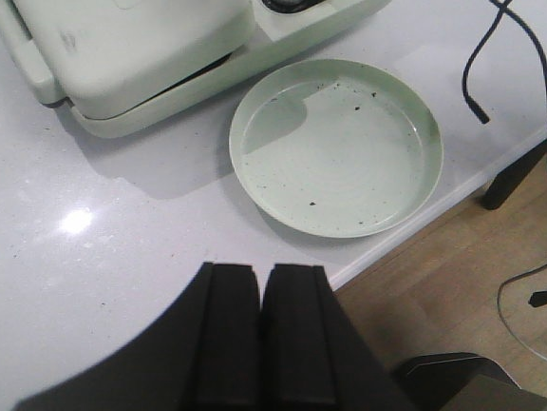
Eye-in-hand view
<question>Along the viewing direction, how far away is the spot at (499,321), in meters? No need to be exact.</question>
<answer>Close to 1.17 meters.</answer>
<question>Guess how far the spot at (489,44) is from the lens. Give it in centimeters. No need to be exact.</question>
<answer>That's 49 centimeters.</answer>
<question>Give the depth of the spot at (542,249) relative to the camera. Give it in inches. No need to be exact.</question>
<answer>49 inches from the camera.</answer>
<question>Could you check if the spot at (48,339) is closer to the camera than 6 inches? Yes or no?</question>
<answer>No</answer>
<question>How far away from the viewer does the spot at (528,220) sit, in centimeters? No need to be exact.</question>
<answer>128 centimeters from the camera.</answer>
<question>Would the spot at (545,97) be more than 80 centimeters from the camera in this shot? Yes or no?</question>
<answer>No</answer>
